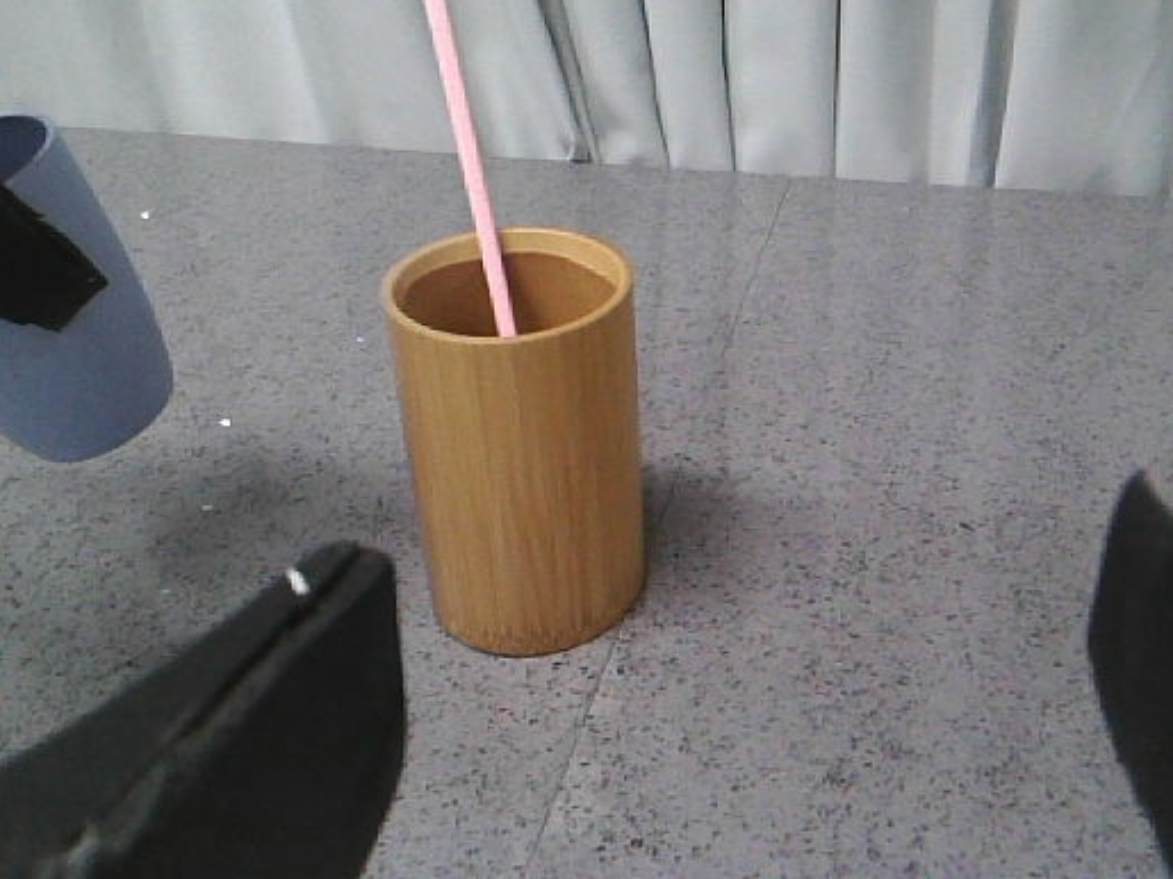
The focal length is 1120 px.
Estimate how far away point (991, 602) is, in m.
0.419
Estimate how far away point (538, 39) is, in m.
0.763
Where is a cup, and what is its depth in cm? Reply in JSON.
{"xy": [520, 424], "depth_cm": 34.9}
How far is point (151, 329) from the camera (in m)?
0.398
